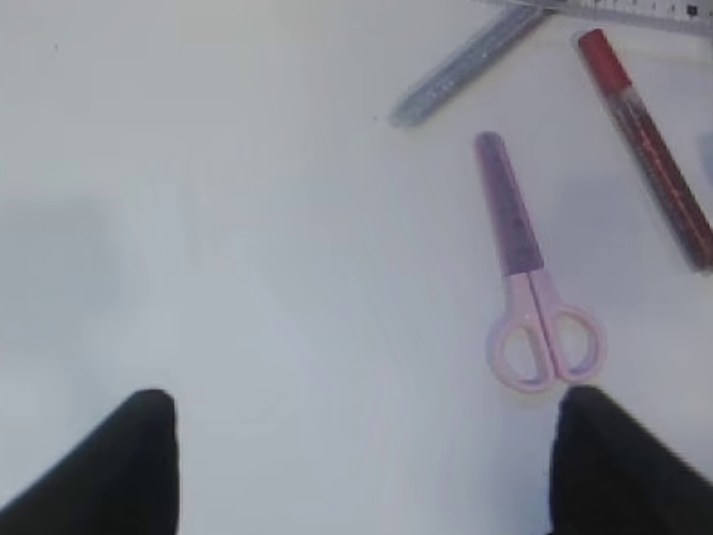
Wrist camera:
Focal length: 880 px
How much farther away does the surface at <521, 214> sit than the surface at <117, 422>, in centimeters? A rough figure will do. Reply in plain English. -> 31 centimeters behind.
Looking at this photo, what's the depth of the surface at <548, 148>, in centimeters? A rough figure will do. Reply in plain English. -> I'd say 42 centimeters.
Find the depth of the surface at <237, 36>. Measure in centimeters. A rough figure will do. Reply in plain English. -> Somewhere near 41 centimeters.
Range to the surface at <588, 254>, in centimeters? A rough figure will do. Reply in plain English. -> I'd estimate 42 centimeters.
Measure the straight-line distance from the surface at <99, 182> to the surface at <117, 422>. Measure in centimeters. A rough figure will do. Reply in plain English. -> Close to 30 centimeters.
